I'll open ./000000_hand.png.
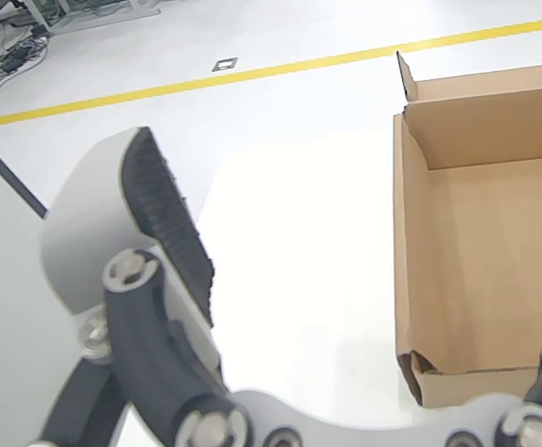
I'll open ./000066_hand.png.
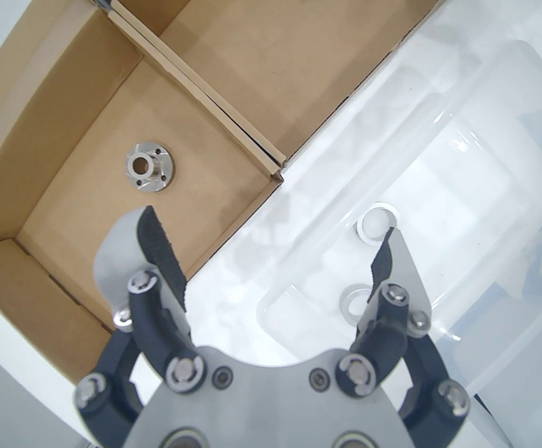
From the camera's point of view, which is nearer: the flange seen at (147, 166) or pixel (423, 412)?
Pixel (423, 412)
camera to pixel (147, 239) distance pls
Roughly 8.7 cm
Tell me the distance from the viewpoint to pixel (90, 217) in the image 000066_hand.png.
Roughly 27.1 cm
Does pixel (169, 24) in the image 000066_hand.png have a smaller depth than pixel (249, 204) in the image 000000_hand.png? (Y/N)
Y
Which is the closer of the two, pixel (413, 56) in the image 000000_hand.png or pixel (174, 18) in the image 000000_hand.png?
Pixel (413, 56) in the image 000000_hand.png
